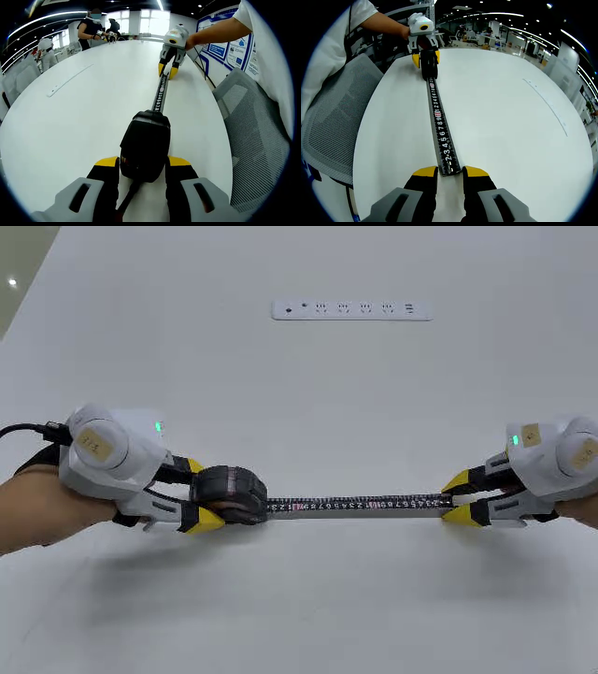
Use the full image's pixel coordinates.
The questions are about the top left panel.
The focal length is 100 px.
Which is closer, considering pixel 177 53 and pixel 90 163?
pixel 90 163

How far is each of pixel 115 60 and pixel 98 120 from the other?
0.420 meters

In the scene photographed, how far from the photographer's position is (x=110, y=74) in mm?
345

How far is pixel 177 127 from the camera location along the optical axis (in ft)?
0.648

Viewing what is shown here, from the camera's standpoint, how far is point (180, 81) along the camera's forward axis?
1.129ft

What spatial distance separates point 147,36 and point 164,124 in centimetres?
560.7

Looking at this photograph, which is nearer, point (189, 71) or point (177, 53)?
point (177, 53)

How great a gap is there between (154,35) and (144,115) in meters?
5.870

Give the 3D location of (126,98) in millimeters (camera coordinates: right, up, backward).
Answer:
(-51, 37, -248)

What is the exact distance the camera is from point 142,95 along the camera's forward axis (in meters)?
0.263

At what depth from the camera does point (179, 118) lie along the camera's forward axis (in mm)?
215

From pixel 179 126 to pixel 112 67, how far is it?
0.378m

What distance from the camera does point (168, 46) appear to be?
0.291m

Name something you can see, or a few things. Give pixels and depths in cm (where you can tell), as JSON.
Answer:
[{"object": "grey mesh chair", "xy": [251, 134]}, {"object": "case", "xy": [145, 144], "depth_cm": 7.7}]

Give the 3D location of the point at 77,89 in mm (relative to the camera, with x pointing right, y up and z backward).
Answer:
(-232, 78, -266)

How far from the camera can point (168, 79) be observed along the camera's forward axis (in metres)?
0.336

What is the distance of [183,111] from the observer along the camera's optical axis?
23.3cm
